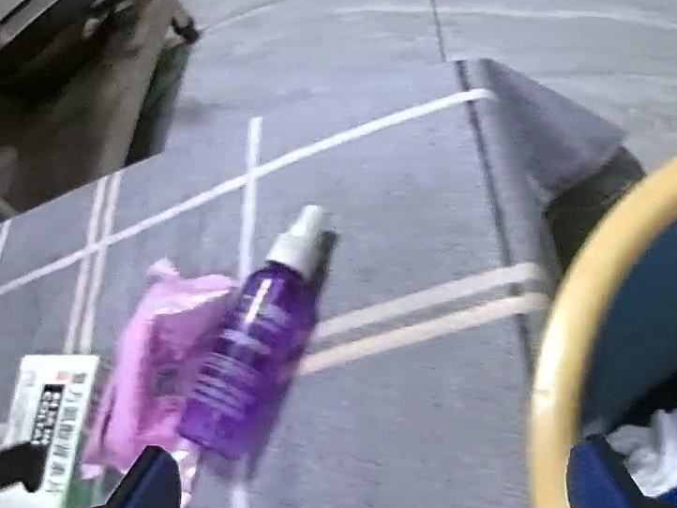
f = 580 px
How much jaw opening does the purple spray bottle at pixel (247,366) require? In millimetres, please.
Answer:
37 mm
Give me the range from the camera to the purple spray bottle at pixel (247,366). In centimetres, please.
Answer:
24.2 cm
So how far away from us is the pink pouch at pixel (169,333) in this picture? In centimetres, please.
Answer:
23.9 cm
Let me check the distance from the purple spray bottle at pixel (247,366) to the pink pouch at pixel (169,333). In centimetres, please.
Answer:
3.7 cm
